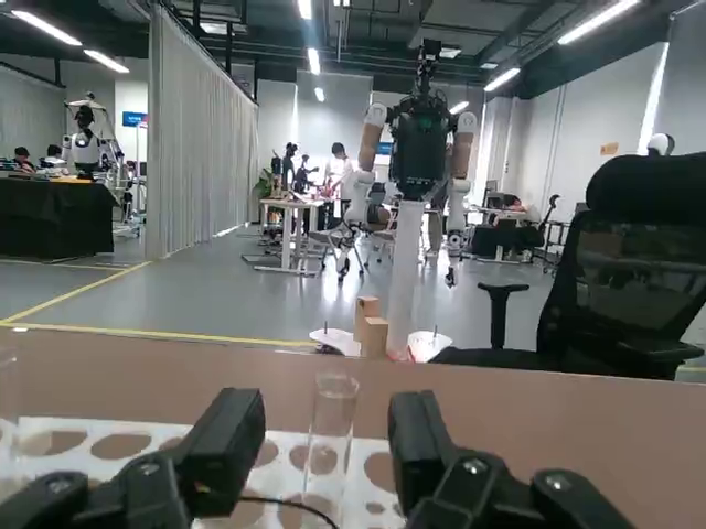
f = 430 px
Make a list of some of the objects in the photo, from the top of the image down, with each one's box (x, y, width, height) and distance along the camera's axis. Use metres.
- white curtain: [147, 2, 110, 257], 5.612 m
- black and white robot: [344, 40, 134, 317], 1.880 m
- white curtain: [0, 65, 65, 99], 5.810 m
- black and white robot: [62, 93, 62, 87], 4.968 m
- black office chair: [432, 153, 274, 226], 1.313 m
- green potted plant: [253, 169, 22, 55], 7.500 m
- black cloth covered table: [0, 177, 118, 82], 3.800 m
- white standing desk: [254, 198, 70, 78], 4.325 m
- black cloth covered table: [470, 219, 73, 40], 6.403 m
- brown cardboard box: [361, 316, 27, 43], 1.864 m

